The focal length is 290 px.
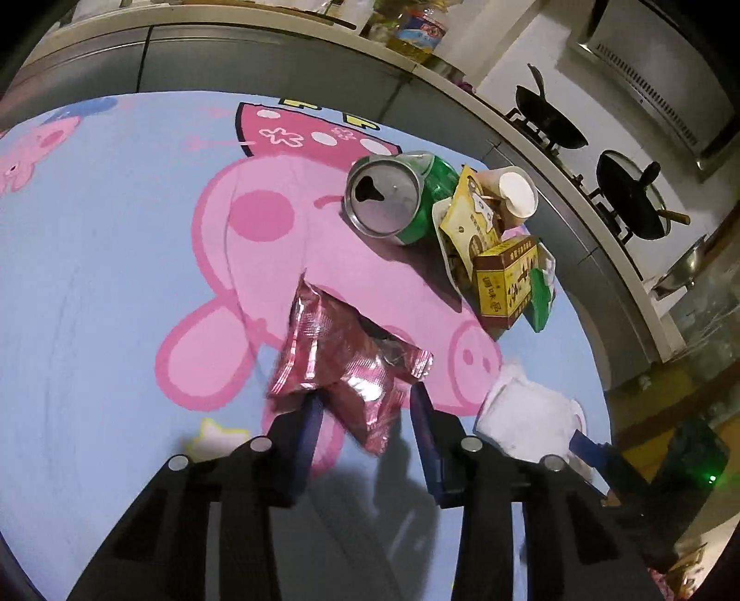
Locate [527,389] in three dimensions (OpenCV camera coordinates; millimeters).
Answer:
(136, 60, 204)

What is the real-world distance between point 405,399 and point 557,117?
938 millimetres

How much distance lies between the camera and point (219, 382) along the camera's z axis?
0.360 ft

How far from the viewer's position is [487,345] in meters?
0.206

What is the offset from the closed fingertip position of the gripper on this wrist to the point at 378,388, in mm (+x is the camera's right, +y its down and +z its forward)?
(5, -7, -23)

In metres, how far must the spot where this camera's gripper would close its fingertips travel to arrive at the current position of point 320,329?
0.044

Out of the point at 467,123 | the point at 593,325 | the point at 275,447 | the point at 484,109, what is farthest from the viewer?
the point at 467,123

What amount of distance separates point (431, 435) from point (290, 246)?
12.9 cm

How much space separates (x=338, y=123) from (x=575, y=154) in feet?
3.637

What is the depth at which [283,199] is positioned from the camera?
0.177 meters

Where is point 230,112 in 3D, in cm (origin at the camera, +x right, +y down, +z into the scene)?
(-14.0, -21.3, 21.1)

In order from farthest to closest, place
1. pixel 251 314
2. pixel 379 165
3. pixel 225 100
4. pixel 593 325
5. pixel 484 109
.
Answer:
1. pixel 484 109
2. pixel 593 325
3. pixel 225 100
4. pixel 379 165
5. pixel 251 314

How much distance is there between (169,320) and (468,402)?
179mm

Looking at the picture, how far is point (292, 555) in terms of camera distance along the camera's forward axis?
8.7 cm

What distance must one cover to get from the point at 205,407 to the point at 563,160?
52.81 inches

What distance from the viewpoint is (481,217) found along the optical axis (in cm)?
20.3

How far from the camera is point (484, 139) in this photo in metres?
0.613

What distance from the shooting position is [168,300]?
0.369 feet

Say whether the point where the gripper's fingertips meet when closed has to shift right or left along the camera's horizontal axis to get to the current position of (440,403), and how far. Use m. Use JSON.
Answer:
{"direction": "right", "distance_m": 0.045}

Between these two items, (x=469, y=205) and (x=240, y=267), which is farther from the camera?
(x=469, y=205)

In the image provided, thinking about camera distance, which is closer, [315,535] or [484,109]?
[315,535]

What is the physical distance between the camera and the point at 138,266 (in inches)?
4.34

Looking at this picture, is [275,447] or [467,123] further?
[467,123]

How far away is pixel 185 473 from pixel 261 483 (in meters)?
0.023

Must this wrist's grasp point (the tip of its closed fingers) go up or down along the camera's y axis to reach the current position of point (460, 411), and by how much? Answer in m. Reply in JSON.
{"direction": "down", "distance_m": 0.024}

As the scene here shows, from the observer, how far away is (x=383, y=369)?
11.0 cm

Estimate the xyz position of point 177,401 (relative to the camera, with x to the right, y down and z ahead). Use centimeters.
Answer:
(-7.9, 3.6, 9.7)
